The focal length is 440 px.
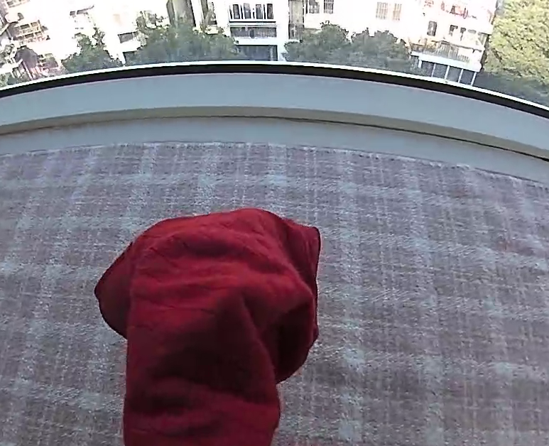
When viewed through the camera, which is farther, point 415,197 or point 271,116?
point 271,116

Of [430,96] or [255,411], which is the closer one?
[255,411]

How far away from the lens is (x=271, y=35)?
0.327m

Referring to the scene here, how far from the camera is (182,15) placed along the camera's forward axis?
31.3cm

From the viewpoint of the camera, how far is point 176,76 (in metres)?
0.350

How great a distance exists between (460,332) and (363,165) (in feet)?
0.441

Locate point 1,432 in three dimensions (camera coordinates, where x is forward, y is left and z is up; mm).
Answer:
(197, 158, -117)

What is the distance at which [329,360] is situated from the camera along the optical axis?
0.229m

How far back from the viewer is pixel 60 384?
0.711 feet

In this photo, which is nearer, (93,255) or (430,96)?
(93,255)

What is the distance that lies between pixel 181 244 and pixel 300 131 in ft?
0.798

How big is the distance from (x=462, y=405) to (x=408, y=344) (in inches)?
1.87

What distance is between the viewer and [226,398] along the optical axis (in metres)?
0.082

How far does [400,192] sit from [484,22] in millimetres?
161

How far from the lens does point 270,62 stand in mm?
345

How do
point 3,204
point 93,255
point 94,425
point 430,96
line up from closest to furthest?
point 94,425, point 93,255, point 3,204, point 430,96

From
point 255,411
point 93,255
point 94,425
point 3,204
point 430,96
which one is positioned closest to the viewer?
point 255,411

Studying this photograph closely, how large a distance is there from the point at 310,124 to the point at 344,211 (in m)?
0.086

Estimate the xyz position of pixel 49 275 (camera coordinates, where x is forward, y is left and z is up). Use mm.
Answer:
(260, 147, -30)

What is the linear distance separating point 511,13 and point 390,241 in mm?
214

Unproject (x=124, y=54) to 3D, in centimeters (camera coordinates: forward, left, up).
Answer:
(34.0, 11.8, 15.0)

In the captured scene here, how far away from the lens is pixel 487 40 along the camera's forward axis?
30.2 centimetres

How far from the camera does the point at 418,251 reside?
0.272 metres
